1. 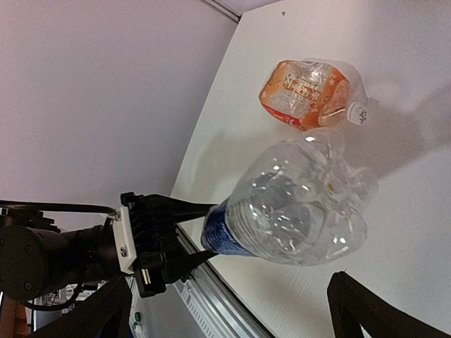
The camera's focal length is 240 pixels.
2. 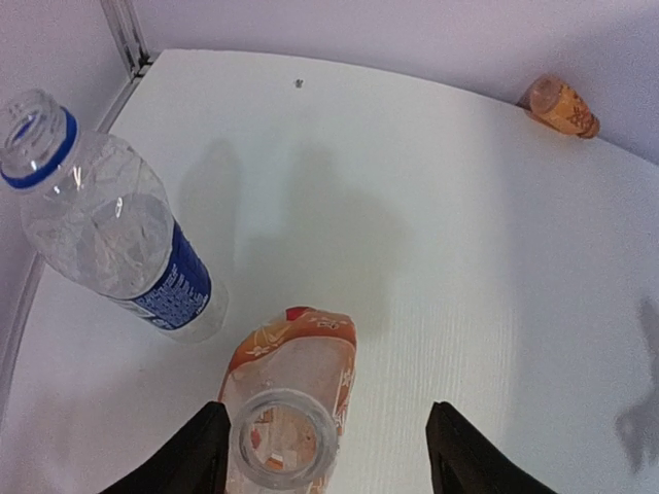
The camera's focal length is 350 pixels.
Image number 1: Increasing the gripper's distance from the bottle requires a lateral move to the left.
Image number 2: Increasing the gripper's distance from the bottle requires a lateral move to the right.
